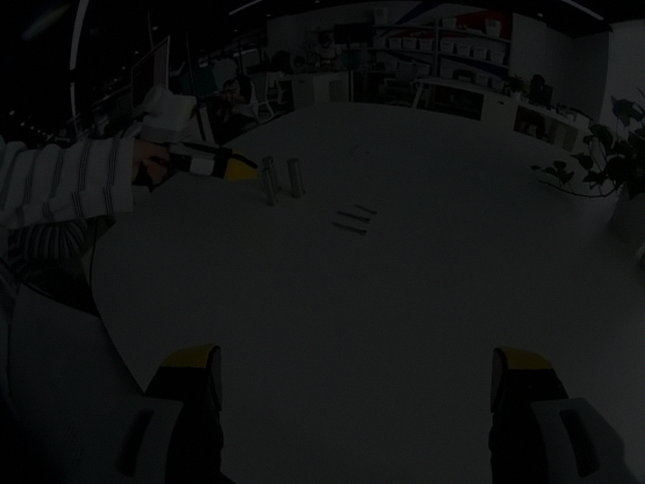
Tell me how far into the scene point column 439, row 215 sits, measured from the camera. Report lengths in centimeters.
about 33.9 centimeters

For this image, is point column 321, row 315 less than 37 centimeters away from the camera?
yep

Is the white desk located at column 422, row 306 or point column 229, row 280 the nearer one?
the white desk located at column 422, row 306

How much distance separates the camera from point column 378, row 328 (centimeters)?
about 22.3 centimeters

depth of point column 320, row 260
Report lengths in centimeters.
about 30.0 centimeters

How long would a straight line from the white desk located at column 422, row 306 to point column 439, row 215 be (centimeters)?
about 16.8 centimeters

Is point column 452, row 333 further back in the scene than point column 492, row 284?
nope

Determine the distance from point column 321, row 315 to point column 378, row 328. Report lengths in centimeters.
about 5.8 centimeters

